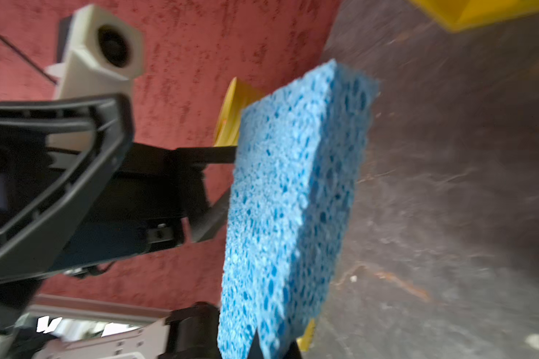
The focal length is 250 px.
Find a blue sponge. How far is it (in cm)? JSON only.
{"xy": [301, 143], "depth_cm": 6.4}
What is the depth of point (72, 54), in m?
0.136
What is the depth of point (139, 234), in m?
0.150
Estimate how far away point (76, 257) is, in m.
0.118
